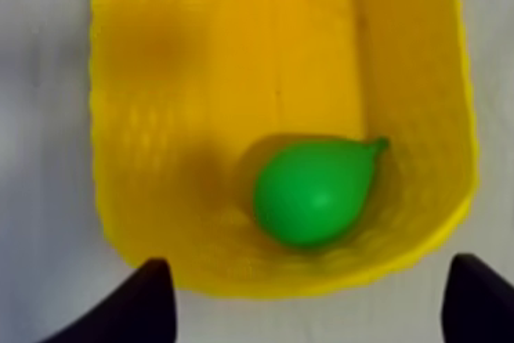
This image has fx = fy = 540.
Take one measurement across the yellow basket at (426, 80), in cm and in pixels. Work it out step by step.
Physical size ≈ 19.1 cm
Edge pixels: (90, 106), (471, 106)
Apparent size = 471 − 90 = 381 px
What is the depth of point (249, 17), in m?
0.359
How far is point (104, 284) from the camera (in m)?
0.358
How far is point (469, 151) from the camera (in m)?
0.262
